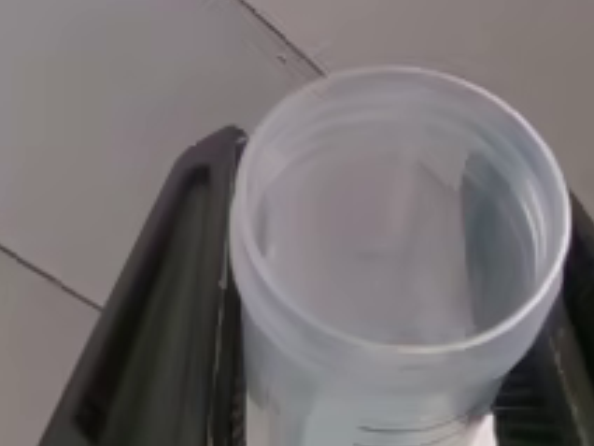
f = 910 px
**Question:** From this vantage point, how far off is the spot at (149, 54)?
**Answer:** 102.0 cm

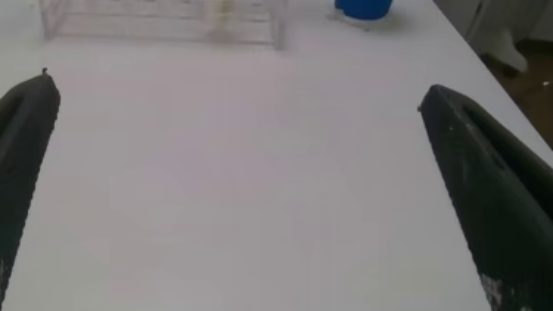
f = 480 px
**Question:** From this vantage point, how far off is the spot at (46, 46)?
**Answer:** 43.3 cm

